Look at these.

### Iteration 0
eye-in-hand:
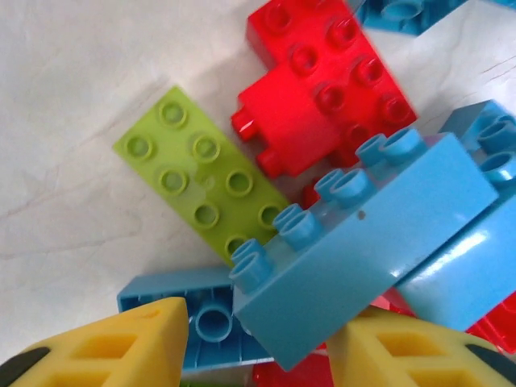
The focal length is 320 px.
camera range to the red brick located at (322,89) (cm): 11
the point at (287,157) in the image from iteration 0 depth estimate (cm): 10

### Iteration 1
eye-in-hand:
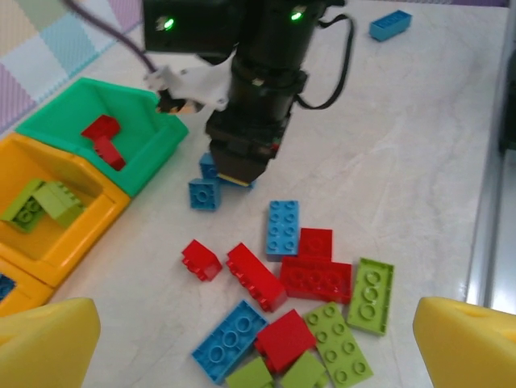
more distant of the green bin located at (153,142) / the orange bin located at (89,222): green bin
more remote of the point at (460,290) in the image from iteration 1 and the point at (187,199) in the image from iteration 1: point at (187,199) in the image from iteration 1

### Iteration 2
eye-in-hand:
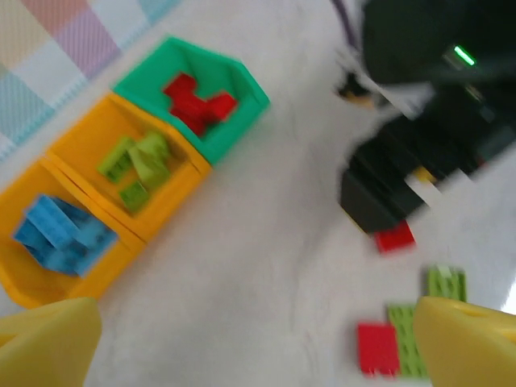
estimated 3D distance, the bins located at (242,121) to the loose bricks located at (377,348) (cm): 29
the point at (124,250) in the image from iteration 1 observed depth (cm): 36
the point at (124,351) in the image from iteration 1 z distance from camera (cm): 29
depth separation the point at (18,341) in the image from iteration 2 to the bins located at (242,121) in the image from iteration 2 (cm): 35
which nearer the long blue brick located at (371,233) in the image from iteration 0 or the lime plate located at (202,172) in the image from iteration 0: long blue brick
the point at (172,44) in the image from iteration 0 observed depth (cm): 12
